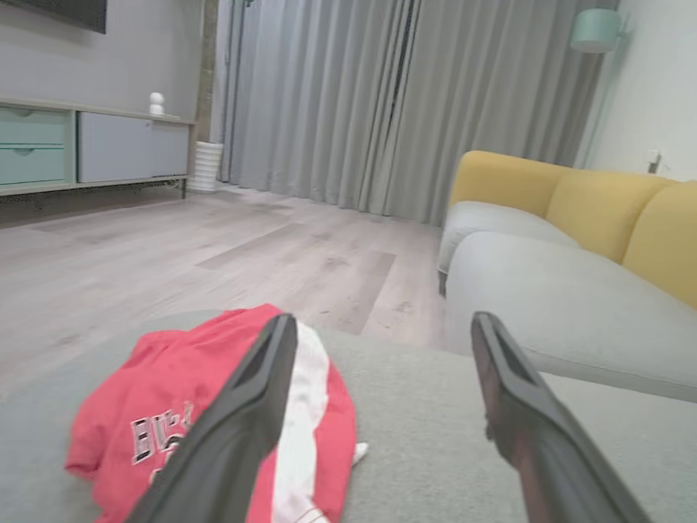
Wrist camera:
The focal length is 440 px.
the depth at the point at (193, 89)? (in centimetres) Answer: 344.3 centimetres
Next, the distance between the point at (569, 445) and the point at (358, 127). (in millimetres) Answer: 3854 millimetres
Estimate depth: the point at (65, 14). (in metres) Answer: 2.150 metres
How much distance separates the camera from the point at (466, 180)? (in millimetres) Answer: 2867 millimetres
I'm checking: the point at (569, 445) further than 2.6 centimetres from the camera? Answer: yep
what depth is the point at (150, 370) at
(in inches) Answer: 11.7 inches
